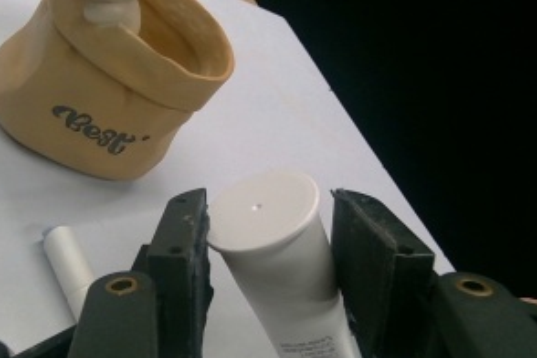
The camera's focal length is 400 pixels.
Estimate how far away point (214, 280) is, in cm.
21.2
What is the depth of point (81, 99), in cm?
15.4
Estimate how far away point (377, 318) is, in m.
0.080
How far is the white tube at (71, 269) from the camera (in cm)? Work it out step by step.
Actual size ≈ 1.1 cm
Endpoints: (58, 276), (86, 263)
Apparent size = √((86 − 58)² + (276 − 263)²) = 31 px
Depth = focal length × actual size / apparent size = 400 × 1.1 / 31 = 14.2 cm
